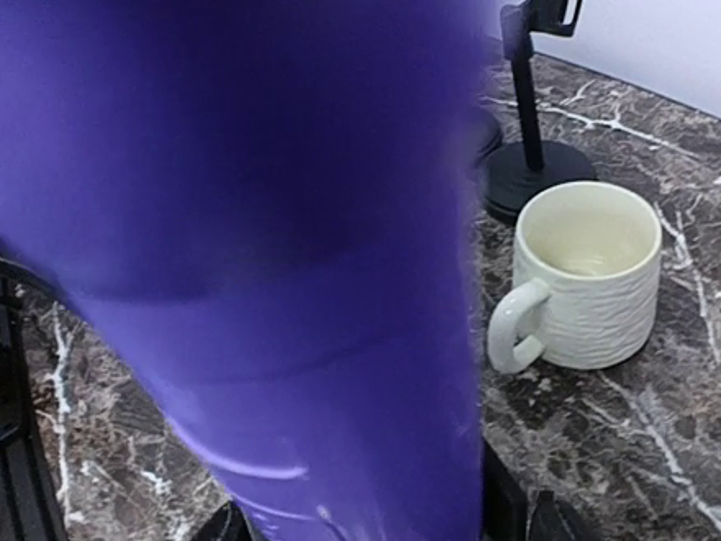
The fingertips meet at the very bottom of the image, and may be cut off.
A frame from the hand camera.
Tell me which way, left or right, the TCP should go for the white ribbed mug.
right

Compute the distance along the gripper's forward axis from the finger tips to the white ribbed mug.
20.6 cm

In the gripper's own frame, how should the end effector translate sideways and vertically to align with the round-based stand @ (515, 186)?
right by 10.3 cm / down by 7.1 cm

